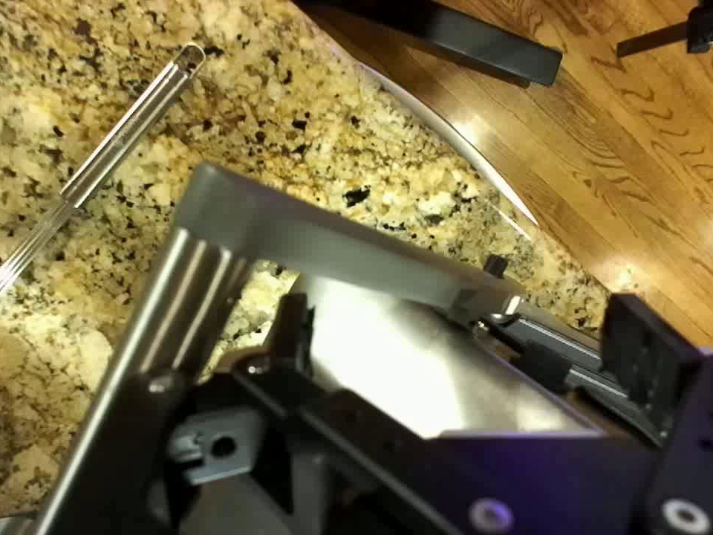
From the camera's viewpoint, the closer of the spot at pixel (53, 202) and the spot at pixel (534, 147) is the spot at pixel (53, 202).
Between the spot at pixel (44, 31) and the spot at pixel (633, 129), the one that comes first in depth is the spot at pixel (44, 31).
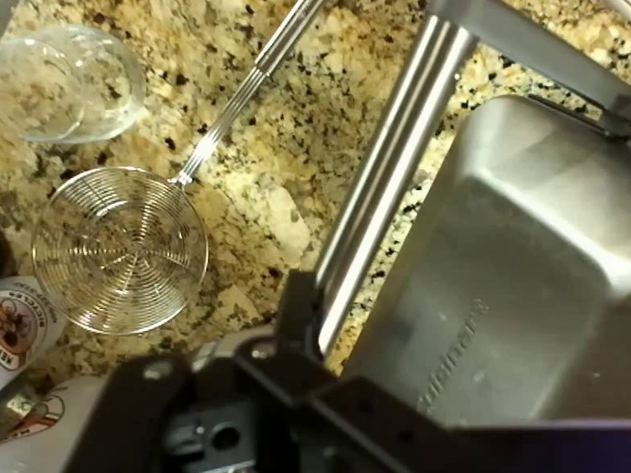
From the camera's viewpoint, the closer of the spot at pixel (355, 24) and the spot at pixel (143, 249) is the spot at pixel (355, 24).
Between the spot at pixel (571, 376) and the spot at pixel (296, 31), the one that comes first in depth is the spot at pixel (571, 376).
